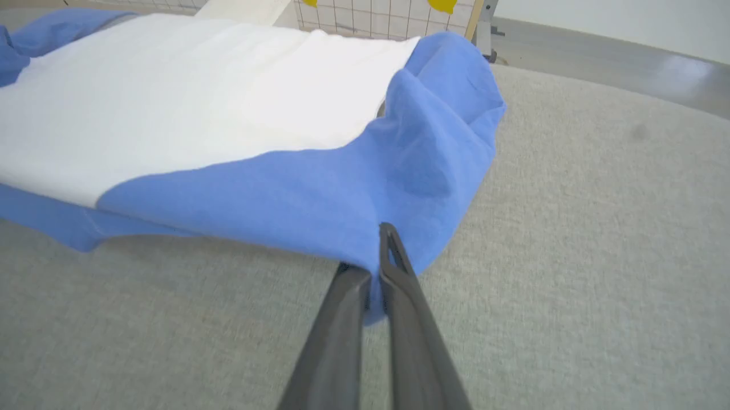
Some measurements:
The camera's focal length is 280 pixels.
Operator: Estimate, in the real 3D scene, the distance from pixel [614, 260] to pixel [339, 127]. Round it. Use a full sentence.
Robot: Pixel [614, 260] and pixel [339, 127] sit about 0.20 meters from each other.
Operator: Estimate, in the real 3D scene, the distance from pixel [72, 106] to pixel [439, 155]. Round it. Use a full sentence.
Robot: Pixel [72, 106] and pixel [439, 155] sit about 0.29 meters from each other.
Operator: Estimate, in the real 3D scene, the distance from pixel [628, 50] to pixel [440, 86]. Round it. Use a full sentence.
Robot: Pixel [628, 50] and pixel [440, 86] sit about 0.93 meters from each other.
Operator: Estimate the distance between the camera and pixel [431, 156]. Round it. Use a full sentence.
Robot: The depth at pixel [431, 156] is 0.15 meters.
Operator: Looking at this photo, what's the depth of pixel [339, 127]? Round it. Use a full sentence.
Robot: From the lens, pixel [339, 127] is about 0.21 meters away.
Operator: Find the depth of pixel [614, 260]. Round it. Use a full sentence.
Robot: In this image, the depth of pixel [614, 260] is roughly 0.17 meters.
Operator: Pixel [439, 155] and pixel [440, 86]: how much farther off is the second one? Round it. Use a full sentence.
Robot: The depth of pixel [440, 86] minus the depth of pixel [439, 155] comes out to 0.06 meters.
